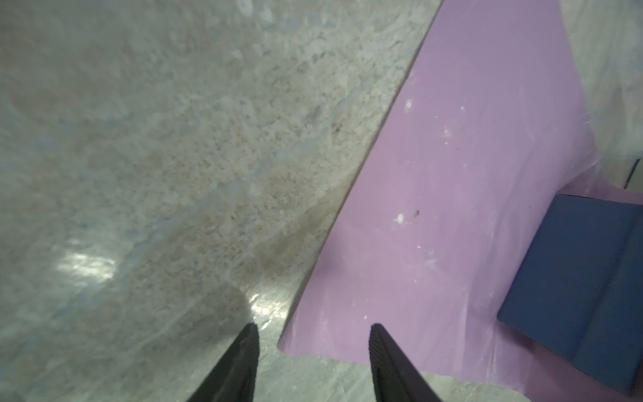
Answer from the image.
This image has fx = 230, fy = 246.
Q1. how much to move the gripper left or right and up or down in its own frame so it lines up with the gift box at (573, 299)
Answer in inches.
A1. right 8.1 inches, down 2.1 inches

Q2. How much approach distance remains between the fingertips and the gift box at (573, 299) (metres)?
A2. around 0.065 metres

